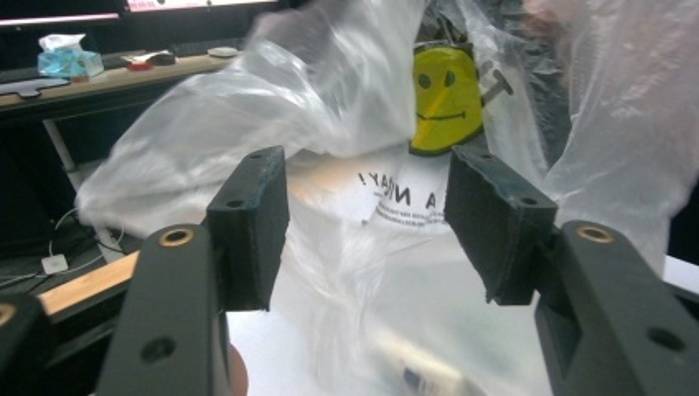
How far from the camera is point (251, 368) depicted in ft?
0.99

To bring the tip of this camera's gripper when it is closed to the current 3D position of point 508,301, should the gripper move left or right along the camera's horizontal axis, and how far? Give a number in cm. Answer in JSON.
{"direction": "right", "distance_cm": 3.4}

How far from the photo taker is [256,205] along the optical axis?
7.8cm

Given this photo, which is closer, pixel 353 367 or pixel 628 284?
pixel 628 284

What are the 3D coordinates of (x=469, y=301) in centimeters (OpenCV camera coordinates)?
(11.8, 10.1, 35.4)

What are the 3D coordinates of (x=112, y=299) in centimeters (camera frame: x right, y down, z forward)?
(-4.6, 2.0, 6.9)

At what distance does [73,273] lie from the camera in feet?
4.48

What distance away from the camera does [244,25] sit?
5.219ft

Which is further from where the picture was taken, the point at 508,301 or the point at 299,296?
the point at 299,296

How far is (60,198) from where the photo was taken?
1.42 meters

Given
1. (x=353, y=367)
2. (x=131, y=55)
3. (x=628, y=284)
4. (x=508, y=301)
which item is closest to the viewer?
(x=628, y=284)

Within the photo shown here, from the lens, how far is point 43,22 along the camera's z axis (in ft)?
3.75

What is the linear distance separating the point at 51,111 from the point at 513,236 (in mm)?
1081

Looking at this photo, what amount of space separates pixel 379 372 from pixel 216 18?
5.357 feet

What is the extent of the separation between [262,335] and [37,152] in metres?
1.50

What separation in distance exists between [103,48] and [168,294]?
70.86 inches

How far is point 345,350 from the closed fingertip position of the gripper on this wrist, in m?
0.24

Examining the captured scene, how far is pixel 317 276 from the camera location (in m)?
0.39

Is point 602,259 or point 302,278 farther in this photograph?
point 302,278

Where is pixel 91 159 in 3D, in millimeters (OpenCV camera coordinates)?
(-1038, -158, 1425)

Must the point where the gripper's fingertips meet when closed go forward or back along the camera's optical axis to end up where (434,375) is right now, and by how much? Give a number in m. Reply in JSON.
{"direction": "forward", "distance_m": 0.181}

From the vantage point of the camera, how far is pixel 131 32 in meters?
1.41

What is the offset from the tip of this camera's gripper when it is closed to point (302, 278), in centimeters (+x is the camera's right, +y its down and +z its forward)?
(-5.6, 9.0, 27.7)

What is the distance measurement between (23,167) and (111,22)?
24.72 inches

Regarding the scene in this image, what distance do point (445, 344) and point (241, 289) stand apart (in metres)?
0.28

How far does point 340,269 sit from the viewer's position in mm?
397

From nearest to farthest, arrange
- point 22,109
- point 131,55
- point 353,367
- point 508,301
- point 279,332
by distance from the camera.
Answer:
point 508,301 < point 353,367 < point 279,332 < point 22,109 < point 131,55
